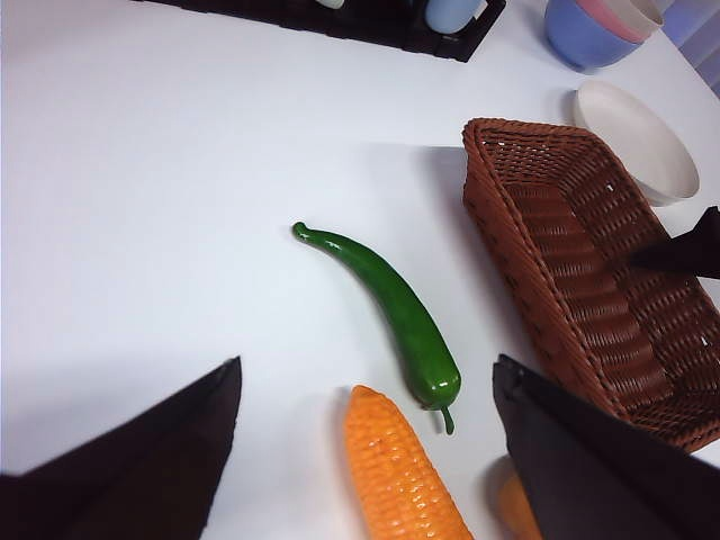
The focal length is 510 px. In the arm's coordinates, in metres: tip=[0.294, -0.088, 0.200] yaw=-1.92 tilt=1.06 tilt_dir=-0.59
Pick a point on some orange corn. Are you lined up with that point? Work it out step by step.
Orange corn: pixel (408, 505)
Spot straight below the gripper: (228, 519)
Offset right in the picture: about 0.080 m
Offset up in the picture: about 0.003 m
Picture right, in the arm's axes = (cos(yaw), sin(yaw)) = (cos(-1.92), sin(-1.92)) = (-0.342, -0.940)
Picture up, in the arm's axes = (-sin(yaw), cos(yaw)) = (0.940, -0.342)
Move = offset right * picture right + offset up * picture up = 0.080 * (-0.342, -0.940) + 0.003 * (0.940, -0.342) = (-0.025, -0.076) m
New position = tip + move = (0.294, -0.088) + (-0.025, -0.076) = (0.269, -0.164) m
Distance to move = sqrt((-0.025)^2 + (-0.076)^2) = 0.080 m
Lined up (within 0.02 m)? 0.080 >= 0.02, so no
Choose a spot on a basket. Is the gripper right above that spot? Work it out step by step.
Basket: pixel (623, 334)
Spot straight below the gripper: (228, 519)
Offset right in the picture: about 0.312 m
Offset up in the picture: about 0.169 m
Picture right, in the arm's axes = (cos(yaw), sin(yaw)) = (cos(-1.92), sin(-1.92)) = (-0.342, -0.940)
Picture up, in the arm's axes = (-sin(yaw), cos(yaw)) = (0.940, -0.342)
Move = offset right * picture right + offset up * picture up = 0.312 * (-0.342, -0.940) + 0.169 * (0.940, -0.342) = (0.052, -0.351) m
New position = tip + move = (0.294, -0.088) + (0.052, -0.351) = (0.346, -0.439) m
Distance to move = sqrt(0.052^2 + (-0.351)^2) = 0.355 m
Lined up (within 0.02 m)? 0.355 >= 0.02, so no
